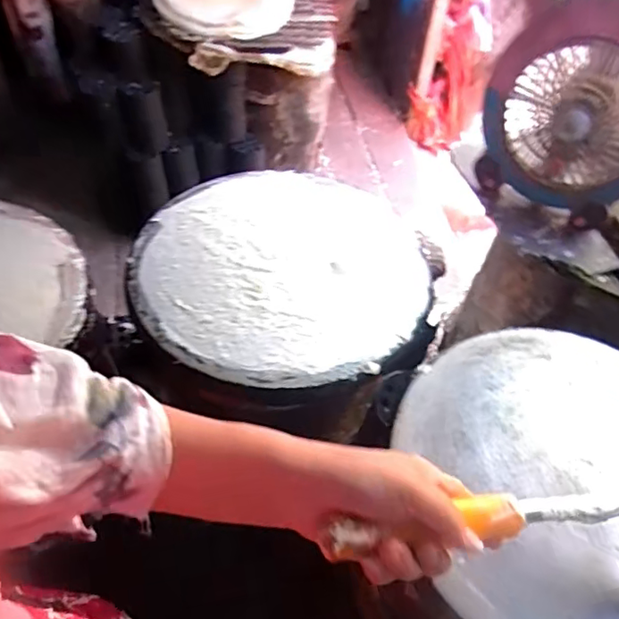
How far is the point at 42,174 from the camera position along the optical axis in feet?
6.396

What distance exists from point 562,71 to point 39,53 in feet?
6.362

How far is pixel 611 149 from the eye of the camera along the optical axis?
29.12 inches

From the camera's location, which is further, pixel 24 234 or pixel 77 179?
pixel 77 179

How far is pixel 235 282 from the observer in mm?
710

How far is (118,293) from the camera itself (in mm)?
1931

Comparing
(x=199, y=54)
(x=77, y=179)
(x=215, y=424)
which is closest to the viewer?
(x=215, y=424)

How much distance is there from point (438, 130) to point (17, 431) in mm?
2376

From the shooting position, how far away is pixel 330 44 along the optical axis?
165.0 cm

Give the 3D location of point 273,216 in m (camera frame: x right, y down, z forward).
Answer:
(-0.046, -0.120, 0.779)

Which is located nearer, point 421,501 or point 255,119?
point 421,501

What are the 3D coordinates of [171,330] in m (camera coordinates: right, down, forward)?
(-0.160, 0.029, 0.670)

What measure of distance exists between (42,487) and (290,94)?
5.203 ft

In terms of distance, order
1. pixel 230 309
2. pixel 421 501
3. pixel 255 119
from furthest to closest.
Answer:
pixel 255 119 > pixel 230 309 > pixel 421 501

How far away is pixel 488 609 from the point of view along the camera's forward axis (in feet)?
1.570

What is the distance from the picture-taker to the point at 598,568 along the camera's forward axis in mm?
500

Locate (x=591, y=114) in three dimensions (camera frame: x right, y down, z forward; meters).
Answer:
(0.362, -0.243, 0.736)

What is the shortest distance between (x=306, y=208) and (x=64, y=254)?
32.0cm

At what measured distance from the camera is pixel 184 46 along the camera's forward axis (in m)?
1.510

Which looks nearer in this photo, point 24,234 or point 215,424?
point 215,424

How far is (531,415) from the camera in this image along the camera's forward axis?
600 millimetres

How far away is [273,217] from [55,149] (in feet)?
4.503

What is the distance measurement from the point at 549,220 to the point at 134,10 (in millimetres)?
1277
